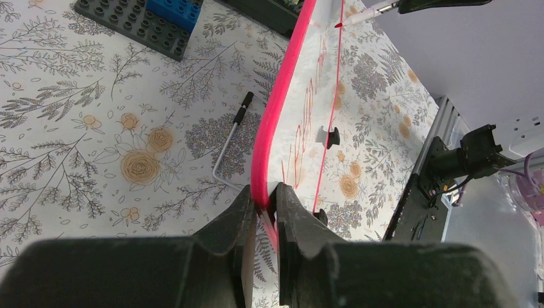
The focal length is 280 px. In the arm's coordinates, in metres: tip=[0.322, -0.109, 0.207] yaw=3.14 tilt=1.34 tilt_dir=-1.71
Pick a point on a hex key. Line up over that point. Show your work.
Hex key: at (224, 150)
Spot straight below the gripper: (181, 237)
Error right in the picture ≈ 0.039 m
Error up in the picture ≈ 0.115 m
Picture right, in the arm's axes = (cos(yaw), sin(yaw)) = (cos(3.14), sin(3.14)) = (-1.000, 0.002)
Picture up, in the arm's axes = (-sin(yaw), cos(yaw)) = (-0.002, -1.000)
Move = error right × picture right + error up × picture up = 0.039 × (-1.000, 0.002) + 0.115 × (-0.002, -1.000) = (-0.039, -0.115) m
Goal = tip + move = (0.322, -0.109) + (-0.039, -0.115) = (0.283, -0.224) m
Length of the move = √((-0.039)² + (-0.115)²) = 0.121 m
Lined up before the move (within 0.02 m)? 0.121 ≥ 0.02, so no
